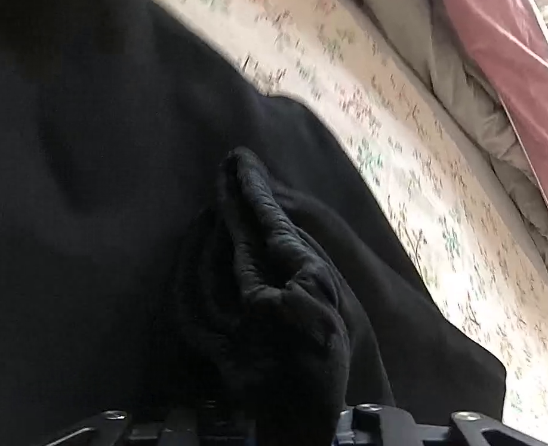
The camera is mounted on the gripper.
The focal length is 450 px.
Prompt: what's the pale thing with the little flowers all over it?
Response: It looks like a floral printed bedsheet.

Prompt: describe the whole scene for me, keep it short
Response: A large black piece of fabric, possibly a garment, covers most of the view, with a raised fold bunched up in the middle. Under it is a cream sheet with a small floral print, and some grey and pink fabric sits in the top right corner. Parts of the gripper show along the bottom edge.

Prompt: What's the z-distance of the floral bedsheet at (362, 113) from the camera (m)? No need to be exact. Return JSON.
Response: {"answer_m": 0.38}

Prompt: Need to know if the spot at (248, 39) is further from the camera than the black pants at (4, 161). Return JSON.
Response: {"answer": true}

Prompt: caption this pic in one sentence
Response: A gripper's tips at the bottom edge are up against a bunched-up piece of black cloth lying on a pale floral sheet.

